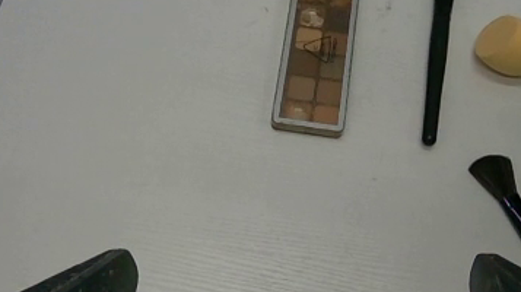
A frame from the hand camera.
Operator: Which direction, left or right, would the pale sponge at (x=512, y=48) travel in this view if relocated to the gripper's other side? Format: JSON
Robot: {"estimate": "left"}
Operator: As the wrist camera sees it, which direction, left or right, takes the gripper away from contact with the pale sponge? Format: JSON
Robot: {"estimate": "left"}
